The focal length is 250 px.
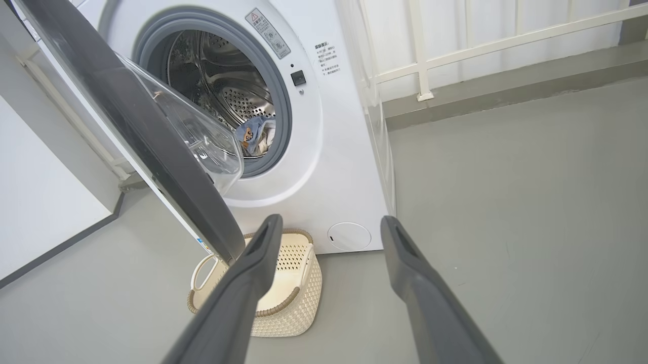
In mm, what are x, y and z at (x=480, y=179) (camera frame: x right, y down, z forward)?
(456, -8, 712)

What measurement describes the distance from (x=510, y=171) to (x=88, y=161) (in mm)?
2071

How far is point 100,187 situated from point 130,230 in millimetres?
413

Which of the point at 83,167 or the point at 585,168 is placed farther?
the point at 83,167

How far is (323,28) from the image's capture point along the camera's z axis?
35.2 centimetres

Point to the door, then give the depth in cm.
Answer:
[151,146], 20.7 cm

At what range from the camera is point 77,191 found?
1.323 meters

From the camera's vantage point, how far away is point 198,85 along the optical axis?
72.4cm

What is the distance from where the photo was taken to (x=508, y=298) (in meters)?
0.431

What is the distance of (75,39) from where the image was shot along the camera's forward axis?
188 mm

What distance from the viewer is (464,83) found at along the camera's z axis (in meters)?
1.131

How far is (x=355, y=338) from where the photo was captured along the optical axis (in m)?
0.466

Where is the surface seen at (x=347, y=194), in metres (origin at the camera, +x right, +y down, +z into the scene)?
(0.050, 0.026, 0.517)

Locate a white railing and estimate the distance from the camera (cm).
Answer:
(481, 50), 99.0 cm

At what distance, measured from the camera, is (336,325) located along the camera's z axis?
0.499 m

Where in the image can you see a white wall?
(45,202)

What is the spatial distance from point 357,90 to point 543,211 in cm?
52.1

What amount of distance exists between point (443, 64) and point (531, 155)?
0.611 metres

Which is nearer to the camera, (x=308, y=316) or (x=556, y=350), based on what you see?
(x=556, y=350)

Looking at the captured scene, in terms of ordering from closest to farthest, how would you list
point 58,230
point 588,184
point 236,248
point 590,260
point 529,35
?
point 236,248, point 590,260, point 588,184, point 529,35, point 58,230
